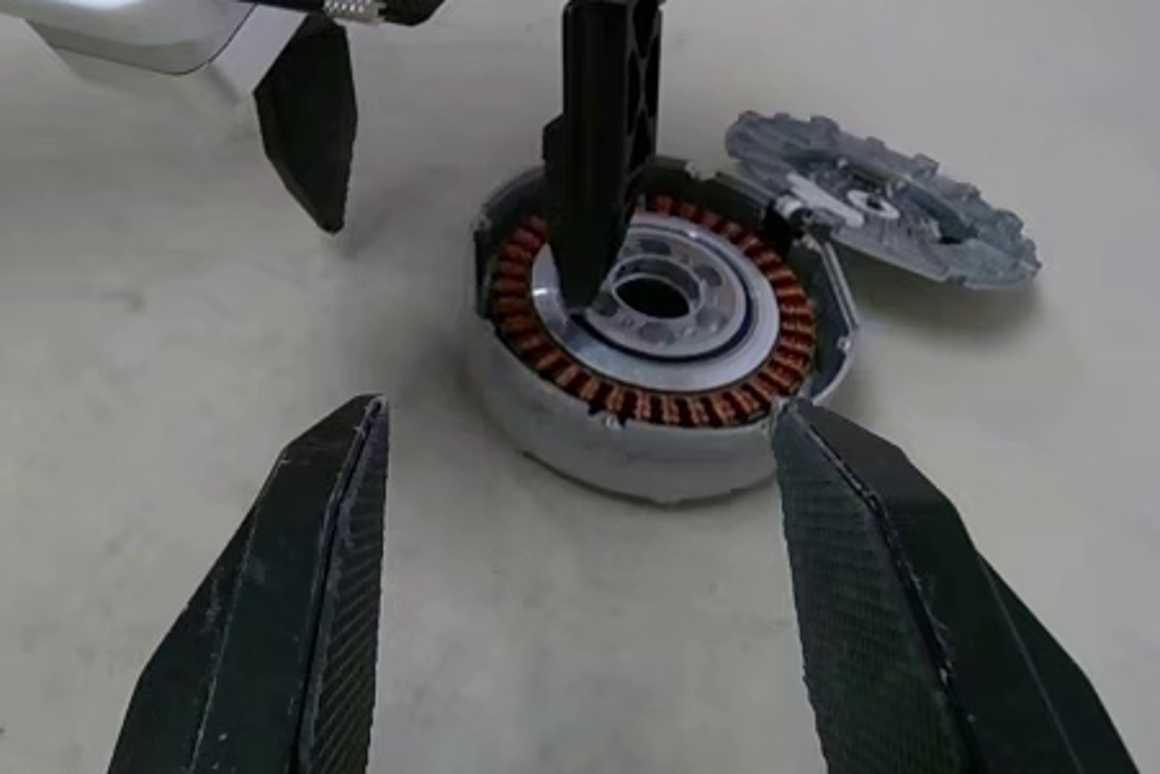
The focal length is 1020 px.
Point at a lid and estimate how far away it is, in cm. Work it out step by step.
Position in the image: (886, 204)
Opposite edges: (727, 141), (1038, 262)
Apparent size = sqrt((1038 - 727)**2 + (262 - 141)**2) = 334 px
True size ~ 8.5 cm
Depth = focal length * true size / apparent size = 1020 * 8.5 / 334 = 26.0 cm
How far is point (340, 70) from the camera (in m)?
0.234
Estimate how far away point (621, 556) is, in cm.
20.1
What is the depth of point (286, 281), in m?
0.252
